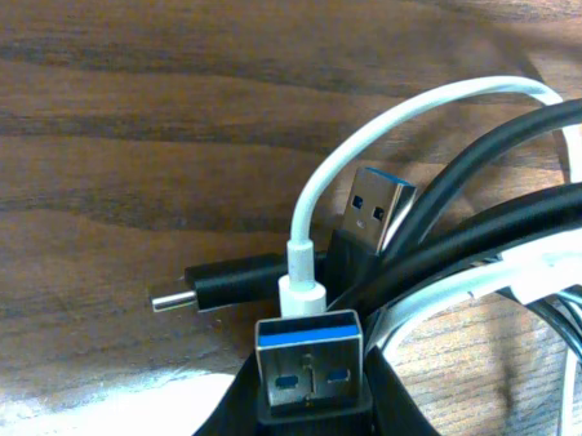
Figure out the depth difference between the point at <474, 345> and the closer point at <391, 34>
Something like 3.1 centimetres.
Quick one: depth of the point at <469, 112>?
9.2 centimetres, roughly.
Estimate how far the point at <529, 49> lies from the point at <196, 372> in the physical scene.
It comes to 10.4 centimetres.
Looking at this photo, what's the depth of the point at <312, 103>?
Close to 8.3 centimetres.
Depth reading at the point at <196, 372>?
Its depth is about 9.4 centimetres.
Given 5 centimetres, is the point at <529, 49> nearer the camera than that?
Nope.
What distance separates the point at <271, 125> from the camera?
Looks like 8.2 centimetres.
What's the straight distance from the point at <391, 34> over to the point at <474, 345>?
My estimate is 8.5 centimetres.
